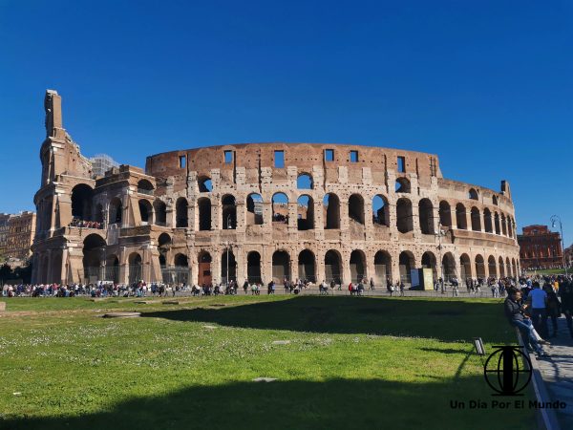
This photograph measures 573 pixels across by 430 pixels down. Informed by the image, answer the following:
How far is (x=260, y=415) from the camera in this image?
5340 millimetres

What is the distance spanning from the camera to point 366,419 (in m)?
5.20

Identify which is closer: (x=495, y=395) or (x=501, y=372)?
(x=495, y=395)

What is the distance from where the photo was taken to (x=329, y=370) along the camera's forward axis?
25.4 feet

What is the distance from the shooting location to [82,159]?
48.8 metres

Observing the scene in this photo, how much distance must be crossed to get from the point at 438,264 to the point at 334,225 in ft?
35.6

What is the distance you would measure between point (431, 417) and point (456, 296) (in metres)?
24.3

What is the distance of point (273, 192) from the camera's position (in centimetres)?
4209

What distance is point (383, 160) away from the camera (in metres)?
44.4

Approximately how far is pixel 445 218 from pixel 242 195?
71.4 ft

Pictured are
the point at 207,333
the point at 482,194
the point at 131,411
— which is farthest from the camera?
the point at 482,194

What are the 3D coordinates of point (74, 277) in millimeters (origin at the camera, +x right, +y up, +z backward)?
(-18426, -5449, -39062)

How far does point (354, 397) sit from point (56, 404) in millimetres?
3890

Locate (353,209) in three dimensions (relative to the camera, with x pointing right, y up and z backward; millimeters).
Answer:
(6911, 539, -46031)

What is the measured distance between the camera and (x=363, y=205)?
141 feet

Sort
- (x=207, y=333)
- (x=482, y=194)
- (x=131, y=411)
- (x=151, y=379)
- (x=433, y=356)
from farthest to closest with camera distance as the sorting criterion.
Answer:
(x=482, y=194)
(x=207, y=333)
(x=433, y=356)
(x=151, y=379)
(x=131, y=411)

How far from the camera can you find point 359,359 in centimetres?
865

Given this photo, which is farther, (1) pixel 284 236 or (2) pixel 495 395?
(1) pixel 284 236

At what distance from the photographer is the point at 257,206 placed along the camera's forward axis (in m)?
50.2

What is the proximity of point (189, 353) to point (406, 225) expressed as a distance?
126 feet

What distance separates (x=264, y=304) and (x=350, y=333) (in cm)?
1088

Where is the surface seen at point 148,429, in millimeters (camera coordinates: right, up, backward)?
(-1510, -2346, -4906)

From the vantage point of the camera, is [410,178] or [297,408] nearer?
[297,408]
